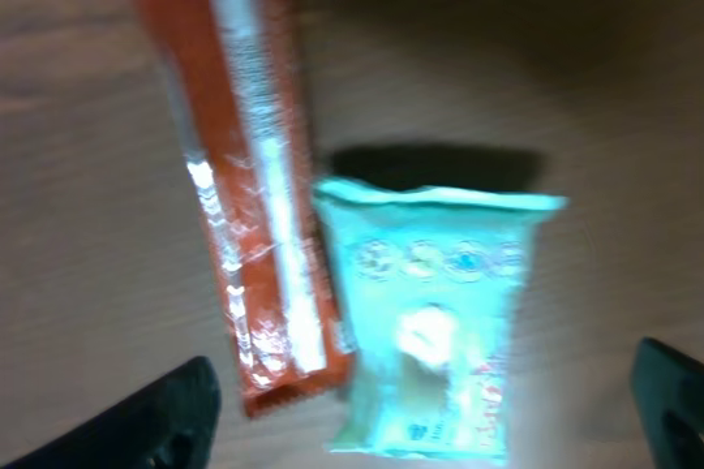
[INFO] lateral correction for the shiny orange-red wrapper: 59 mm to the left
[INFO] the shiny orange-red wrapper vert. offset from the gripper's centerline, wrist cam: 72 mm up
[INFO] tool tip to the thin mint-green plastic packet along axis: 57 mm
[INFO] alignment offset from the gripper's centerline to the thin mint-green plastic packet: 6 mm to the right, 8 mm up
